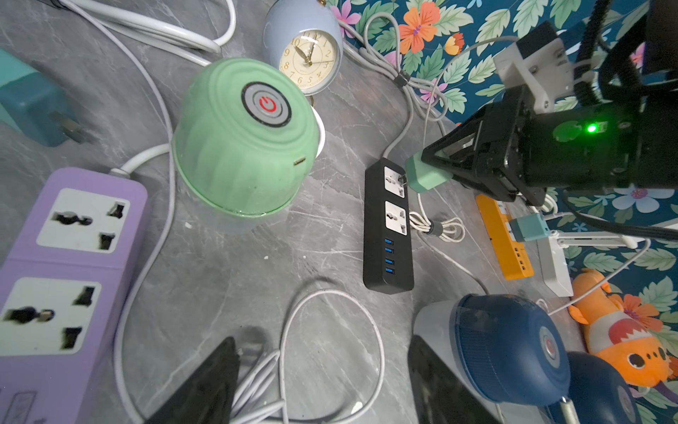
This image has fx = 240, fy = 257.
- If crop_x is updated from the black power strip at 389,235's center x to the mint green meat grinder's center x, does the crop move toward the right or left?
= left
- To start with the leftmost of the two items in the image, which should the arm pick up, the purple power strip at 66,274 or the mint green meat grinder?
= the purple power strip
- If the purple power strip at 66,274 and the mint green charger plug were swept leftward together in the camera's view, which of the mint green charger plug or the purple power strip at 66,274 would be at the back, liable to be bumped from behind?
= the mint green charger plug
- Suppose a sound pulse were emitted from the camera. Which would it hit later, the purple power strip at 66,274 or the mint green charger plug?
= the mint green charger plug
